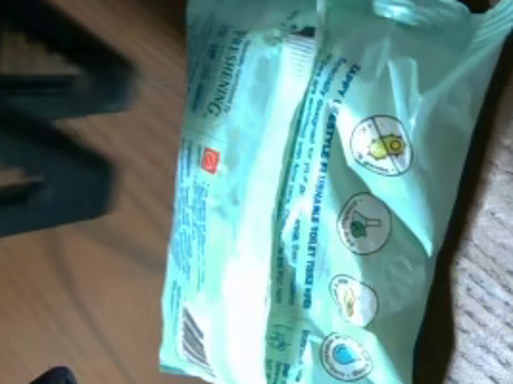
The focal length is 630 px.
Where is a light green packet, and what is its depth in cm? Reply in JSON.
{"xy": [316, 216], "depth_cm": 12.7}
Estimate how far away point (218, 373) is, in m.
0.161
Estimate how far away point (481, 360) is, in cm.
14.6
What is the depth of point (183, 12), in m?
0.180
